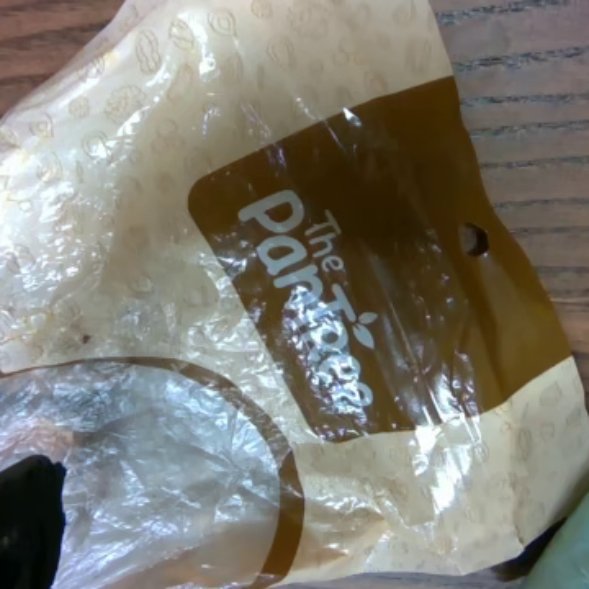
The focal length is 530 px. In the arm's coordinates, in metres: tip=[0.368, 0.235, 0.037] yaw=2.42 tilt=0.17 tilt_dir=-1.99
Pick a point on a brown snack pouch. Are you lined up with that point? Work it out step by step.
Brown snack pouch: pixel (193, 293)
Spot straight below the gripper: (346, 417)
Gap right in the image ~ -0.034 m
Gap up in the image ~ 0.027 m
Image right, in the arm's axes = (cos(yaw), sin(yaw)) = (cos(2.42), sin(2.42)) = (-0.751, 0.661)
Image up, in the arm's axes = (-sin(yaw), cos(yaw)) = (-0.661, -0.751)
Move = gap right * image right + gap up * image up = -0.034 * (-0.751, 0.661) + 0.027 * (-0.661, -0.751) = (0.008, -0.043) m
New position = tip + move = (0.368, 0.235) + (0.008, -0.043) = (0.376, 0.192) m
Length of the move = sqrt(0.008**2 + (-0.043)**2) = 0.044 m
Lined up (within 0.02 m)? 0.044 >= 0.02, so no
